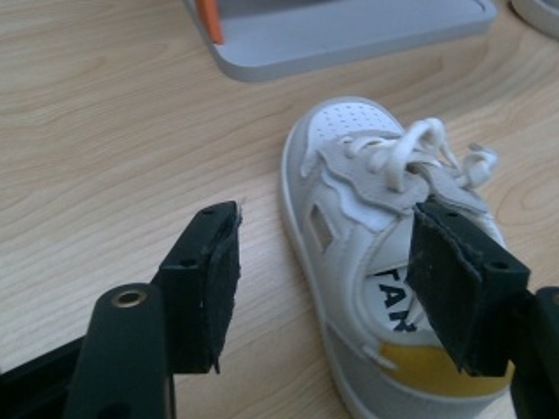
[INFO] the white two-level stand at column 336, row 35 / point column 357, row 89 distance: 5.2 centimeters
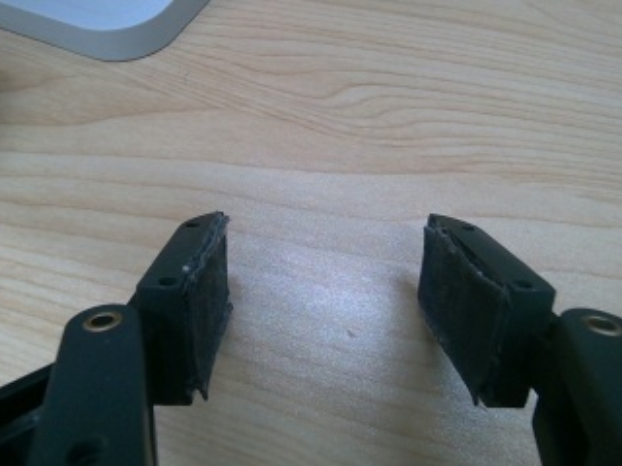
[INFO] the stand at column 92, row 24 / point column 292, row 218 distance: 10.1 centimeters
